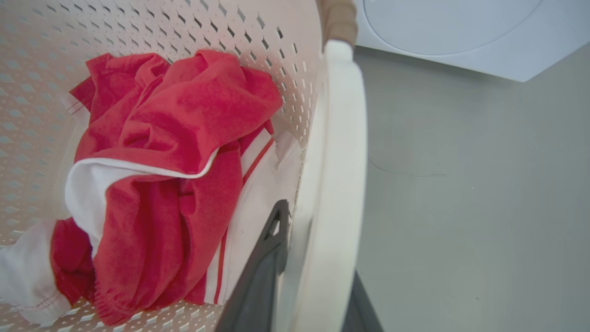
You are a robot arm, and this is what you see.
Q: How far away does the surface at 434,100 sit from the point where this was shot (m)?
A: Around 0.197 metres.
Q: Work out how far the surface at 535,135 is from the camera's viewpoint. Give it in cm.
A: Around 18.5 centimetres.
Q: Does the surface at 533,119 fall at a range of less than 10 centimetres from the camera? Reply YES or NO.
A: NO.
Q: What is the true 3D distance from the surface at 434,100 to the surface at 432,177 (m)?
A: Around 0.069 metres.
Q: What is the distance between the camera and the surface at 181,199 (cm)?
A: Around 14.7 centimetres.
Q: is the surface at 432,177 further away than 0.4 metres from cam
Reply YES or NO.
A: NO.
